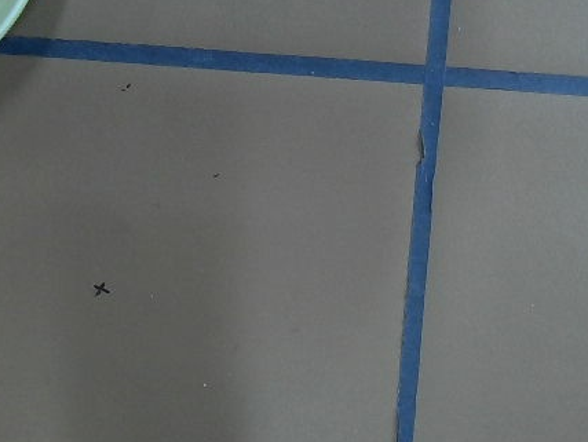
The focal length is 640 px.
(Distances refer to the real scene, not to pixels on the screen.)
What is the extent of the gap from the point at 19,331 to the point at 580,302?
0.298 meters

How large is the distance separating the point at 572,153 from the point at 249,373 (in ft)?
0.675

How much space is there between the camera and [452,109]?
1.091 ft

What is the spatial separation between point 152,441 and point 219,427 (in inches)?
1.46

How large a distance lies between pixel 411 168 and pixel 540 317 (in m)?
0.105

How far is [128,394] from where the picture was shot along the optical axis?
0.340m

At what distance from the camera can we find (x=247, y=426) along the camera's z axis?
340 mm

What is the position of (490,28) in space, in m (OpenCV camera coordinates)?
(0.102, -0.100, 0.331)

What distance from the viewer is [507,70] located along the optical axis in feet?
1.088

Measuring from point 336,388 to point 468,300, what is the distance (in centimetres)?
8.4

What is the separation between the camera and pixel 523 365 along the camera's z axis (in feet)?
1.112

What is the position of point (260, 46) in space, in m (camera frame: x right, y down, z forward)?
(-0.017, -0.091, 0.331)

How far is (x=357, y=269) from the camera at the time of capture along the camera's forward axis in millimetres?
337

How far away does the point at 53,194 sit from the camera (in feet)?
1.098

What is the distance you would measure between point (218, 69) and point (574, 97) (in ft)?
0.612

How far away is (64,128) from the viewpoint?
1.093 feet

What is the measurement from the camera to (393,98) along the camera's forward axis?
0.332 m

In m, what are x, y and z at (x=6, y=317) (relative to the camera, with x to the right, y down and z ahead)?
(-0.153, 0.051, 0.338)
